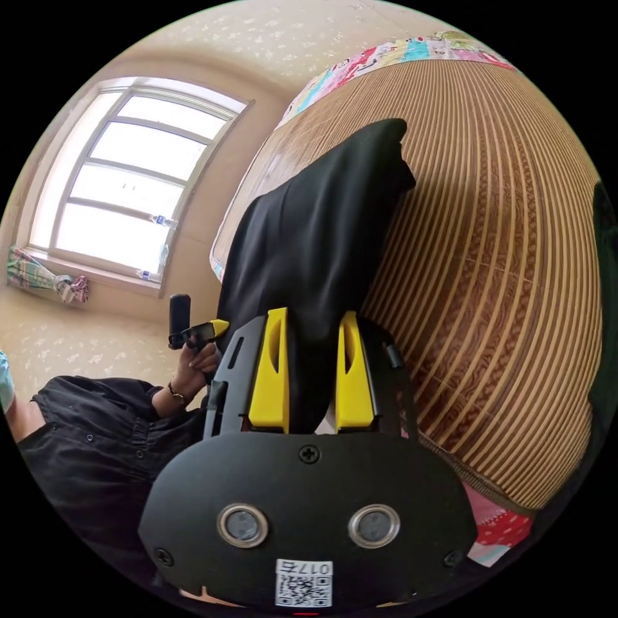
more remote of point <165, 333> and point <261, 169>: point <165, 333>
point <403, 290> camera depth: 17 cm
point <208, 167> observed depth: 110 cm
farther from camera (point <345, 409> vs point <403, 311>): point <403, 311>
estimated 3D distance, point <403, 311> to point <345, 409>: 13 cm
